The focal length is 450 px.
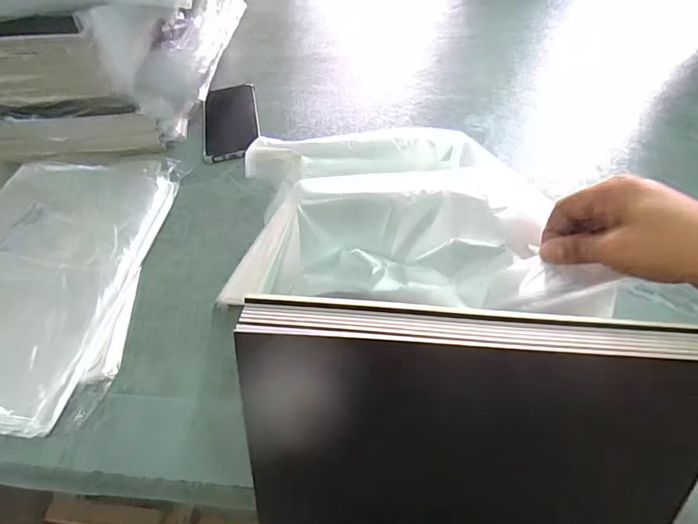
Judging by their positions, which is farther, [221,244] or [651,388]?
[221,244]

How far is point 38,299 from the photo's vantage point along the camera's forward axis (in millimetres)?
436

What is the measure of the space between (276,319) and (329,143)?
0.214 m

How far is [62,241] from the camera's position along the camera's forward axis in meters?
0.491

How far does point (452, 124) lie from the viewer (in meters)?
0.638

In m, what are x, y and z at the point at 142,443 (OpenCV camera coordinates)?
(-0.178, 0.155, 0.370)

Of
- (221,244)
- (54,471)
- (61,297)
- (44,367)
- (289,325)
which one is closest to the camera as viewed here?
(289,325)

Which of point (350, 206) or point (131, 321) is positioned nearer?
point (350, 206)

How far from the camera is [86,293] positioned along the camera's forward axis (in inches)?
17.51

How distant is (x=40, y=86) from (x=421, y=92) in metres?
0.520

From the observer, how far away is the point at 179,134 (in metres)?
0.633

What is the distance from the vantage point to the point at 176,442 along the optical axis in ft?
1.212

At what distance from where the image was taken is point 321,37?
0.857 m

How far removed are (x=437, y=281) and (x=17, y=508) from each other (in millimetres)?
1422

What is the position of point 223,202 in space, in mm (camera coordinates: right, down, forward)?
(-160, -75, 557)

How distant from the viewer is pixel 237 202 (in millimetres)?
558

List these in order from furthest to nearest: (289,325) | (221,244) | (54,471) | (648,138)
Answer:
(648,138) > (221,244) > (54,471) > (289,325)

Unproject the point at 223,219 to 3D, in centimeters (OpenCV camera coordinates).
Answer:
(-15.5, -5.2, 54.0)

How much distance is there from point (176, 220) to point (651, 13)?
116.2 centimetres

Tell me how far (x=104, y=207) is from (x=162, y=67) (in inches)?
8.01

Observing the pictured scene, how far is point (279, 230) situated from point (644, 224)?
0.867 feet

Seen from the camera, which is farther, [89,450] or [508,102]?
[508,102]

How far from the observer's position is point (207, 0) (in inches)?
26.55
